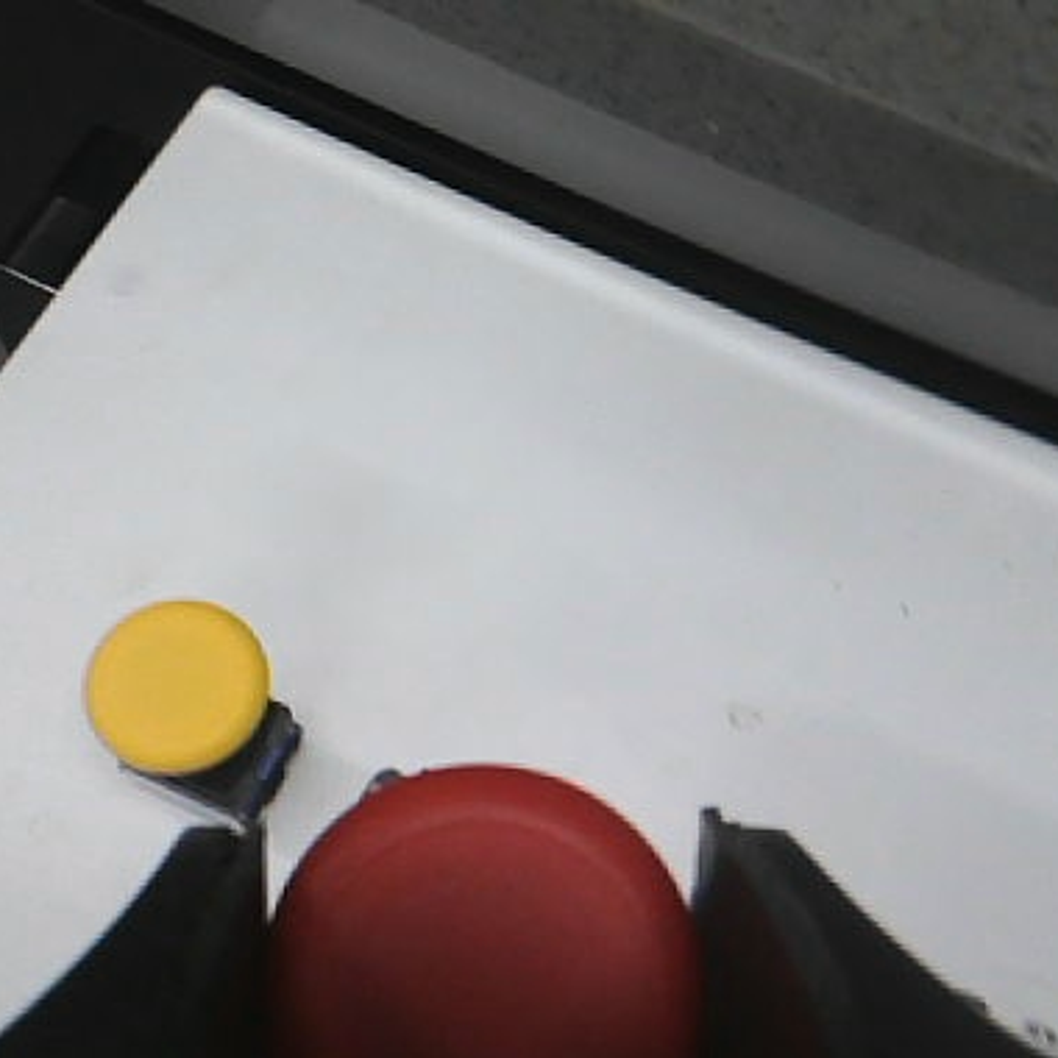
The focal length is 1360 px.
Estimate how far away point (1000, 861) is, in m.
0.354
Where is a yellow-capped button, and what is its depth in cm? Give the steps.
Pixel: (179, 675)
Edge pixels: (87, 687), (268, 687)
Apparent span = 268 - 87 = 181 px
Actual span: about 3.7 cm
Distance = focal length * actual span / apparent span = 1360 * 3.7 / 181 = 27.8 cm
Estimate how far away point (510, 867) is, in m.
0.110
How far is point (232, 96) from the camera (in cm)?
43.1
